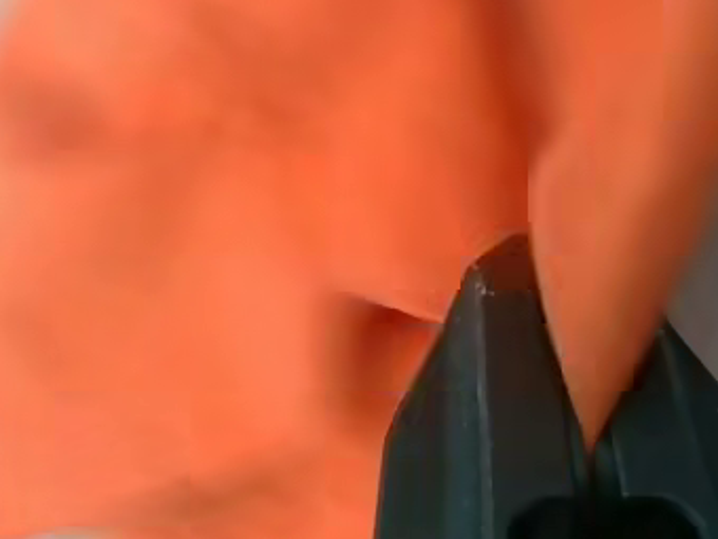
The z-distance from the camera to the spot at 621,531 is 6 cm.
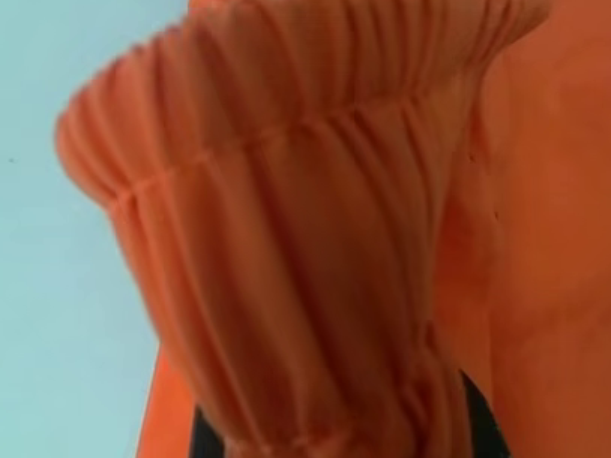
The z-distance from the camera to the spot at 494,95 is 17 cm.
